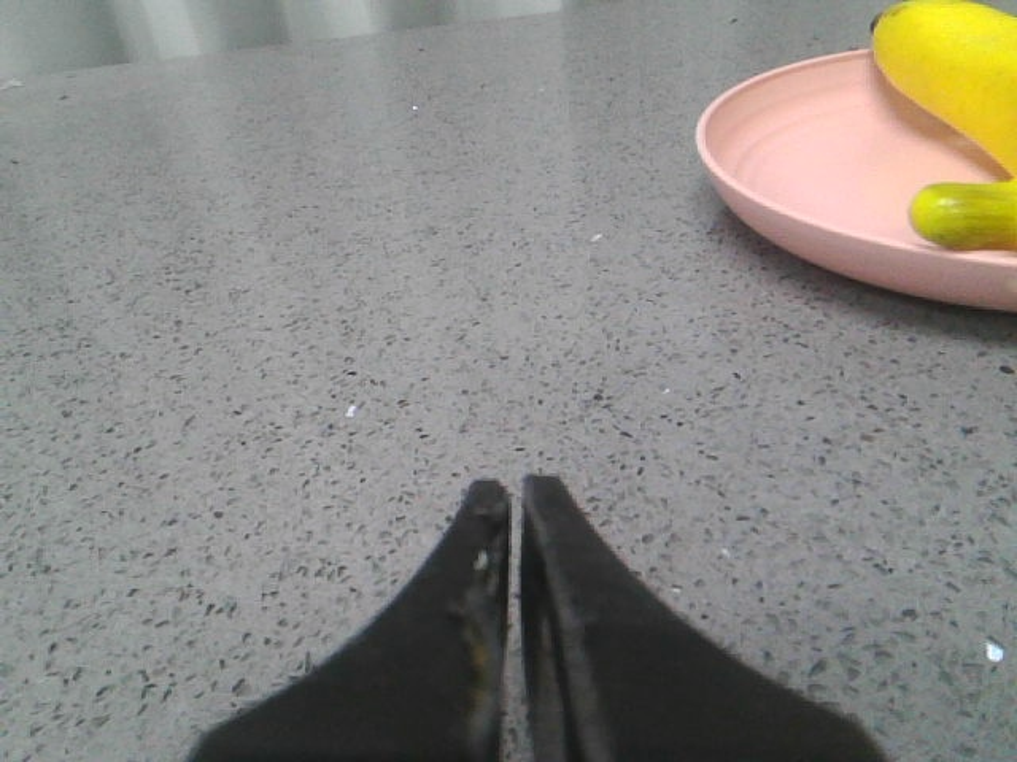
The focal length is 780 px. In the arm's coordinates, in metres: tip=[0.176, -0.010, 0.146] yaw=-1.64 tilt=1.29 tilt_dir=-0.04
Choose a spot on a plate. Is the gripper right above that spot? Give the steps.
Plate: at (814, 150)
Where the gripper would land: (516, 718)
Offset right in the picture ≈ 0.124 m
Offset up in the picture ≈ 0.233 m
Picture right, in the arm's axes = (cos(yaw), sin(yaw)) = (cos(-1.64), sin(-1.64)) = (-0.069, -0.998)
Picture up, in the arm's axes = (-sin(yaw), cos(yaw)) = (0.998, -0.069)
Move = offset right × picture right + offset up × picture up = 0.124 × (-0.069, -0.998) + 0.233 × (0.998, -0.069) = (0.224, -0.140) m
Goal = tip + move = (0.176, -0.010) + (0.224, -0.140) = (0.400, -0.150) m
Length of the move = √(0.224² + (-0.140)²) = 0.264 m
Lined up (within 0.02 m)? 0.264 ≥ 0.02, so no
